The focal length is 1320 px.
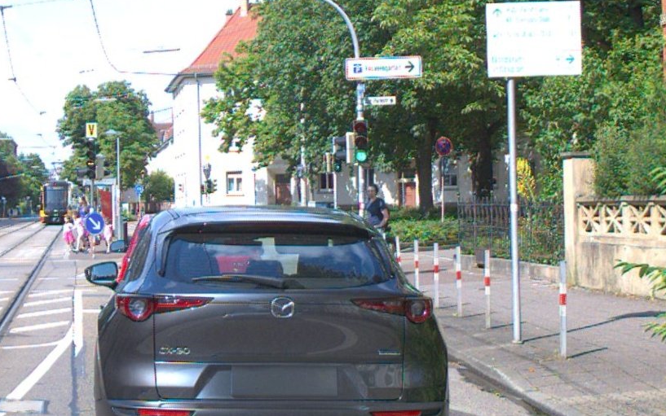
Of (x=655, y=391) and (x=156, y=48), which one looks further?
(x=156, y=48)

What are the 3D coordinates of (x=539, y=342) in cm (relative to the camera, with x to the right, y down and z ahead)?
(217, 136, 1424)

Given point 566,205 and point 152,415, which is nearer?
point 152,415

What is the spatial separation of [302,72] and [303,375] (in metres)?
39.5

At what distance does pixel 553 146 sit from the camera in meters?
22.9

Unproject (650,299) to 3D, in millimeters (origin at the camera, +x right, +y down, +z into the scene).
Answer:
(4261, 1192, 18336)

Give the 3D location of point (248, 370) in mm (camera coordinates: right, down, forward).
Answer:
(-395, 726, 6140)

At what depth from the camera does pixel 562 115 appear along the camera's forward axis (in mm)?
23055

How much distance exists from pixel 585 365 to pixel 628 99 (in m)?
9.43

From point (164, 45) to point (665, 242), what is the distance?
44.1m

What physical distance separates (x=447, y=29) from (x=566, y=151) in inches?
474

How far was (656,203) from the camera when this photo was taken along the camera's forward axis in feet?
60.9

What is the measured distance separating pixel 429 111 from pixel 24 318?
1132 inches

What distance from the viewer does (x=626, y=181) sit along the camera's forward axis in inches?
779

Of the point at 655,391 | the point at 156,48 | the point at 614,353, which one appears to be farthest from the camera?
the point at 156,48

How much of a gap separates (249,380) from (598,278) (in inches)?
599

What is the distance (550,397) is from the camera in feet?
37.3

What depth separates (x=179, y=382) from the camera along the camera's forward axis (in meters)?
6.05

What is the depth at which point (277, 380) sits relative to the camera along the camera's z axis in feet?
20.4

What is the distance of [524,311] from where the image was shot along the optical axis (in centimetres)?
1782

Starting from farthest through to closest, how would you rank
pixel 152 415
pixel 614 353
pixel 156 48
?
pixel 156 48 → pixel 614 353 → pixel 152 415

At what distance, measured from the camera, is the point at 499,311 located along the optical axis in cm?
1789

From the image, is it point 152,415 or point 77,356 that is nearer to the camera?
point 152,415
